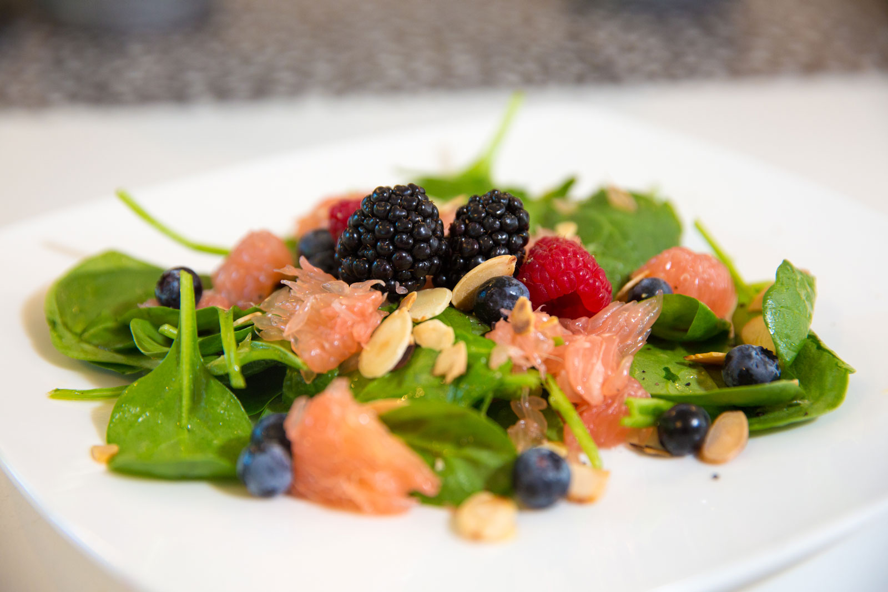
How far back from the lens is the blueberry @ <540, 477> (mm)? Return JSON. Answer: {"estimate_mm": 241}
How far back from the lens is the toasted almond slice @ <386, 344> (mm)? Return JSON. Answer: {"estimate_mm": 269}
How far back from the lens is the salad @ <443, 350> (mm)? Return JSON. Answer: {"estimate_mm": 267}
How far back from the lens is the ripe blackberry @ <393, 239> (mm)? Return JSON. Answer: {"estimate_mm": 279}
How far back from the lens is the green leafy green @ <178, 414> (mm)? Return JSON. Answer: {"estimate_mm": 272}
